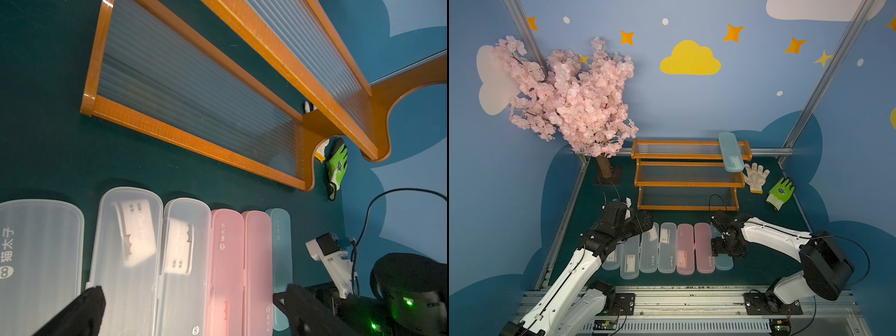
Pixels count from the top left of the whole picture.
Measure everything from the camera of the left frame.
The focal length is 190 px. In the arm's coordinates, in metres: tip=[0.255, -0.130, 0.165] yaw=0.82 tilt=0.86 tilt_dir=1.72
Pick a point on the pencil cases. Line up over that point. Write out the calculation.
Pencil cases: pixel (226, 256)
Going straight down, the gripper lands at: (122, 245)
Gap right in the picture ≈ 0.160 m
Gap up in the picture ≈ -0.030 m
Picture right, in the arm's axes = (cos(yaw), sin(yaw)) = (cos(0.82), sin(0.82)) = (0.682, 0.731)
Picture up, in the arm's axes = (-sin(yaw), cos(yaw)) = (-0.731, 0.682)
Move = gap right × picture right + gap up × picture up = 0.160 × (0.682, 0.731) + (-0.030) × (-0.731, 0.682) = (0.131, 0.096) m
Target = tip + move = (0.255, -0.130) + (0.131, 0.096) = (0.386, -0.034) m
Length of the move = √(0.131² + 0.096²) = 0.162 m
Already lined up (within 0.02 m)? 0.162 ≥ 0.02, so no
